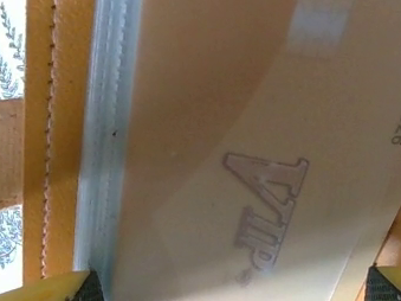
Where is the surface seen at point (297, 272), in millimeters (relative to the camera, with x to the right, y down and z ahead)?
(20, 25, 96)

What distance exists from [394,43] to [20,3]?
165 millimetres

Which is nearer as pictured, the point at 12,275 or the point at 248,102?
the point at 248,102

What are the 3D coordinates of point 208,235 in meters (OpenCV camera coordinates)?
(0.002, 0.016, 0.089)

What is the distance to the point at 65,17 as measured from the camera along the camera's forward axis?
0.066 meters

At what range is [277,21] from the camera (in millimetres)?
66

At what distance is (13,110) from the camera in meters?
0.076

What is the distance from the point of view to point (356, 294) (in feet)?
0.331

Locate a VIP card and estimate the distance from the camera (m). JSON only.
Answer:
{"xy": [286, 148], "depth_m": 0.079}

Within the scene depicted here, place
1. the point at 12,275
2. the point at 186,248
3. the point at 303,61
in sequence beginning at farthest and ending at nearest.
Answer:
1. the point at 12,275
2. the point at 186,248
3. the point at 303,61

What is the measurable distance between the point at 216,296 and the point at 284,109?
0.045 meters

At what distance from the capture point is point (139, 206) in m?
0.084

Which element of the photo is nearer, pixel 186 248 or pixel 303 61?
pixel 303 61

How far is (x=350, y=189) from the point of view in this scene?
3.33 inches

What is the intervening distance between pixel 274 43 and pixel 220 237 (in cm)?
4.0

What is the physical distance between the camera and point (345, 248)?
0.093 metres

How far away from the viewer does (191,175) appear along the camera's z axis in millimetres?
81
